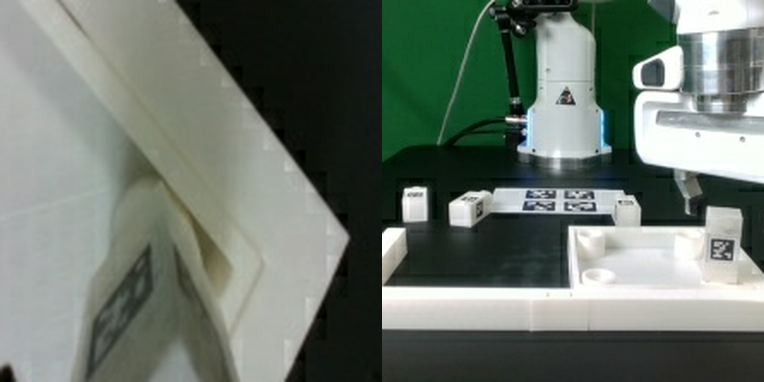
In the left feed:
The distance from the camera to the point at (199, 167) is 5.1 inches.
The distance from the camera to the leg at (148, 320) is 3.3 inches.
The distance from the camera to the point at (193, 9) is 5.9 inches.
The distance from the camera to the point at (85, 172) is 6.0 inches.
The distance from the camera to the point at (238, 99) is 5.1 inches.
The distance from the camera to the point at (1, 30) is 5.6 inches.
